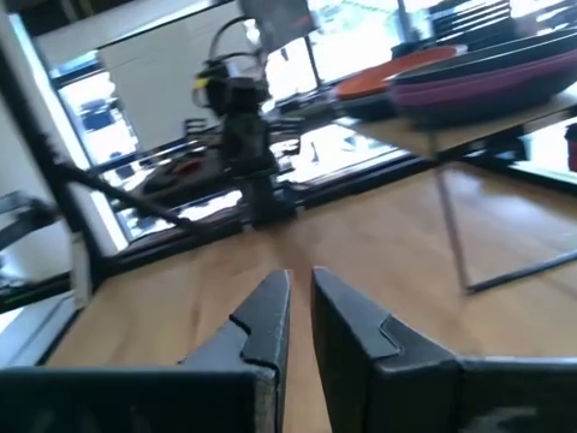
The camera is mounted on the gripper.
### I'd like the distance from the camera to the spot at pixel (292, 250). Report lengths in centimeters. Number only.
61.2

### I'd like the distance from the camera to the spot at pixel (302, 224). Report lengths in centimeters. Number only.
70.6

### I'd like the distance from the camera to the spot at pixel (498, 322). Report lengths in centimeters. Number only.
34.8

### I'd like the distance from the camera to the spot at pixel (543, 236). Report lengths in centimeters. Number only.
44.9

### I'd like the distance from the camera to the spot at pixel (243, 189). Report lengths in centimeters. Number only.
75.7

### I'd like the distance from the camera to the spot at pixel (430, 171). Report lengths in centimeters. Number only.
75.6

